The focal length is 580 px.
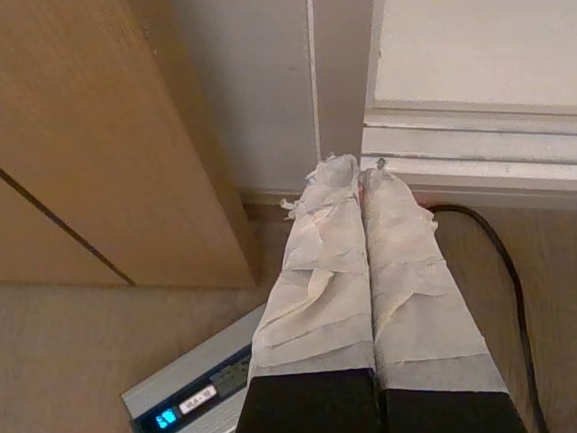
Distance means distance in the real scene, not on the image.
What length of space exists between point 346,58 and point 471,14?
15.23 inches

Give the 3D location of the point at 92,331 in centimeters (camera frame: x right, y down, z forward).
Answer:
(-24.7, 14.4, 73.7)

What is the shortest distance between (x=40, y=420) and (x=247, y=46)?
20.42 inches

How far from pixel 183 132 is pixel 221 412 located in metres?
0.379

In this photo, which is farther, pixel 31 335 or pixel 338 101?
pixel 31 335

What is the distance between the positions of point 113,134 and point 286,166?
0.307 m

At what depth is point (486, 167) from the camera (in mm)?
710

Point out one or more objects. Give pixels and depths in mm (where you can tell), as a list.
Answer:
- power brick (191, 408): 639 mm
- cable (519, 303)

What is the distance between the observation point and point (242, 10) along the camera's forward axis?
1.382 ft

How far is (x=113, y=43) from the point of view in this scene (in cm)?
28.9

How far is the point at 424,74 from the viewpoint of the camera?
0.755 meters

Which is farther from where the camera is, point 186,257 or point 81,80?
point 186,257

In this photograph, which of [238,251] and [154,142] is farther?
[238,251]

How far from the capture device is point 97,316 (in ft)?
2.440

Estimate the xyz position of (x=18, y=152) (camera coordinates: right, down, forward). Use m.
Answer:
(-0.187, -0.045, 0.401)

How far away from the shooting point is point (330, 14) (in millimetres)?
438

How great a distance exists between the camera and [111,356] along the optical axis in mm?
723

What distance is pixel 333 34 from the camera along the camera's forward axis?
0.459m
